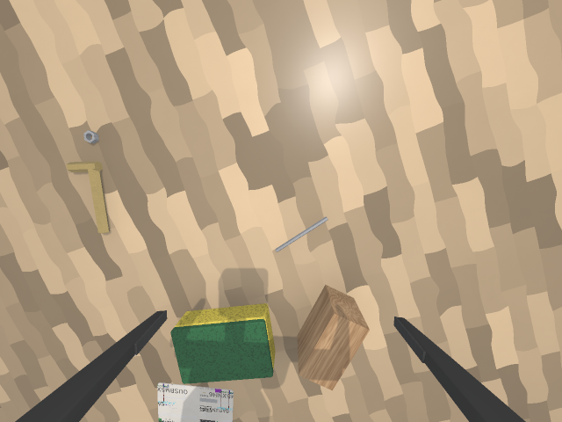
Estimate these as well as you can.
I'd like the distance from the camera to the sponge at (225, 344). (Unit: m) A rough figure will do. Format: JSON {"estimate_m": 0.20}
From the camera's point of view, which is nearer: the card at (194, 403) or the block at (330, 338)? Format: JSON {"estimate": "block"}
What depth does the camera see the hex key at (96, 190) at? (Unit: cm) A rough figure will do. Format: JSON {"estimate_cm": 21}
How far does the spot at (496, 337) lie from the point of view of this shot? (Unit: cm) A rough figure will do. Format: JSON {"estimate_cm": 22}
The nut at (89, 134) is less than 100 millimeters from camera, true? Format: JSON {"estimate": false}
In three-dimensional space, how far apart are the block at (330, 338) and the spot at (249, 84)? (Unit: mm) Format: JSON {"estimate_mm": 223}
